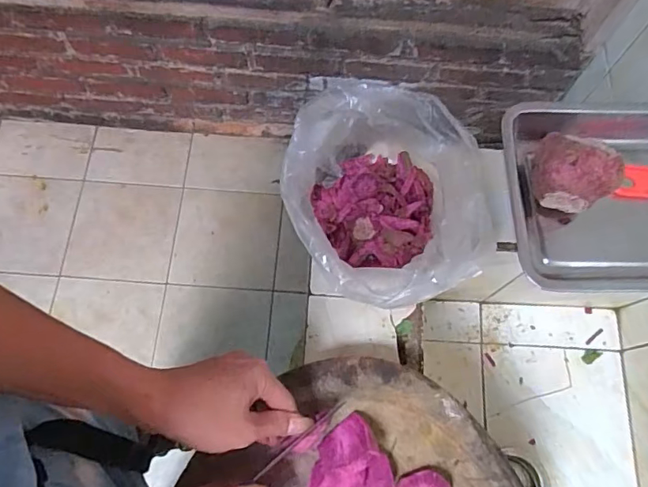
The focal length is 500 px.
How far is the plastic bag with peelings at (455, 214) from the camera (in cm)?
55.7
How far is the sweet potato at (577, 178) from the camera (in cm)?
59.5
